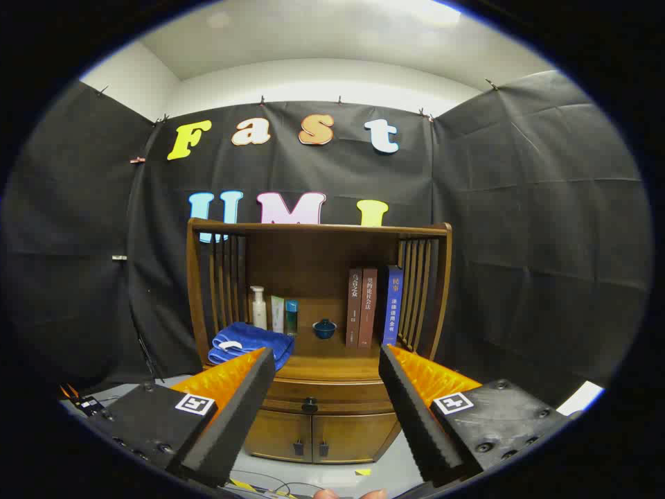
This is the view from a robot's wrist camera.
nearer the camera? the desk at pixel (330, 364) or pixel (256, 143)
Tell me briefly.
the desk at pixel (330, 364)
Q: distance between pixel (476, 119) and the small blue lidded cup at pixel (324, 328)? No need to be exact. Tell me briefly.
They're about 1.39 m apart.
Tell me the distance from the viewpoint to the small blue lidded cup at pixel (324, 328). No need to be exact. Tell me briefly.
The camera is 0.67 m from the small blue lidded cup at pixel (324, 328).
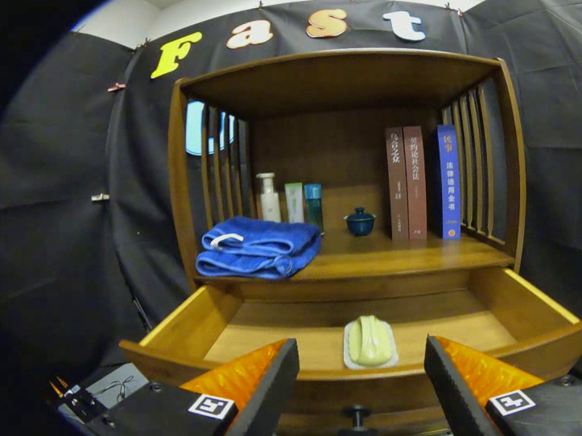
nearer the camera? the soap at pixel (371, 339) or the folded blue towel at pixel (256, 248)
Tell me briefly.
the soap
Q: distance between the small lidded cup at pixel (359, 222) and the drawer at pixel (548, 342)? No need to be exact. Tell me briefly.
They're about 0.48 m apart.
Tell me the distance from the viewpoint to the drawer at pixel (548, 342). No need to be exact. Tell me briefly.
The camera is 0.12 m from the drawer at pixel (548, 342).
